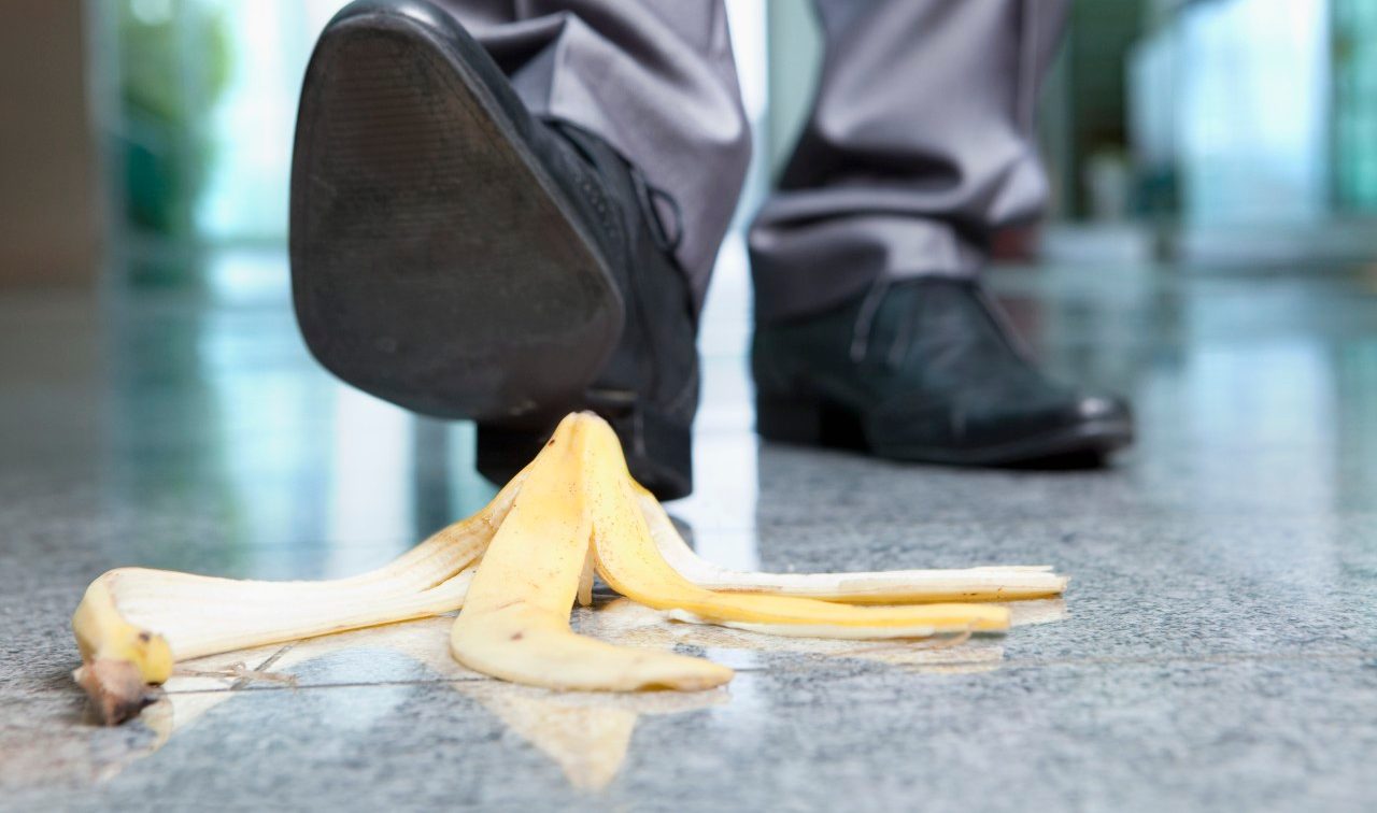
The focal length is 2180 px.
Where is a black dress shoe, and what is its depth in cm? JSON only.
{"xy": [925, 384], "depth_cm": 108.0}
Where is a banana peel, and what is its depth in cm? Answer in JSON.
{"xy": [526, 592], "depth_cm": 67.9}
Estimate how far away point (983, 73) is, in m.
1.177
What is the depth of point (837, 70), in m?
1.181
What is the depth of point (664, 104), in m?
0.918
